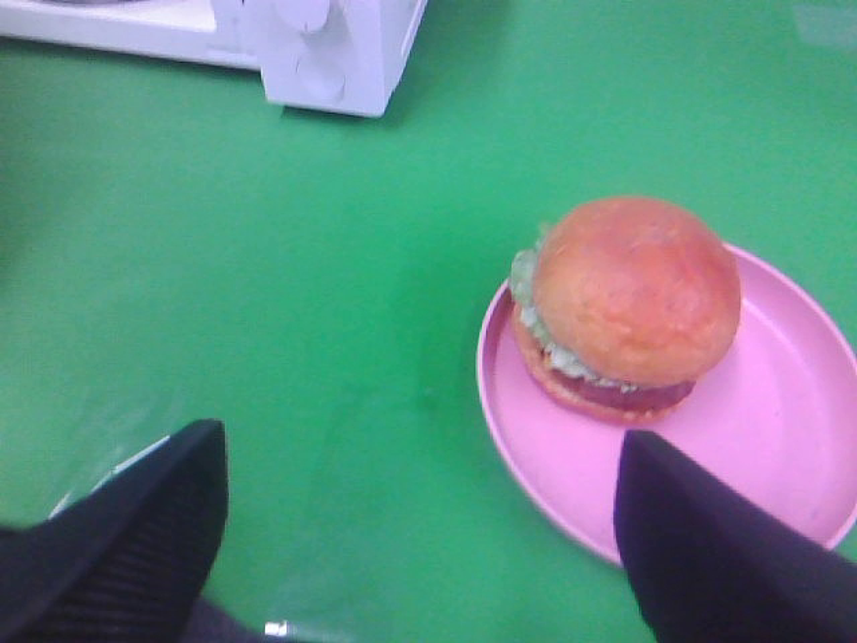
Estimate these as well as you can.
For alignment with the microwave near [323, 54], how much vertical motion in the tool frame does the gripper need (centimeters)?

up: 6.3

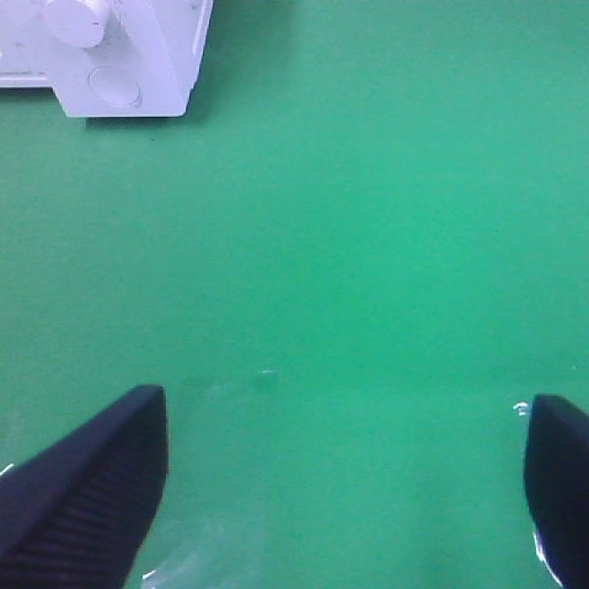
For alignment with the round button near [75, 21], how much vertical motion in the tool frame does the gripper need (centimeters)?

up: 8.0

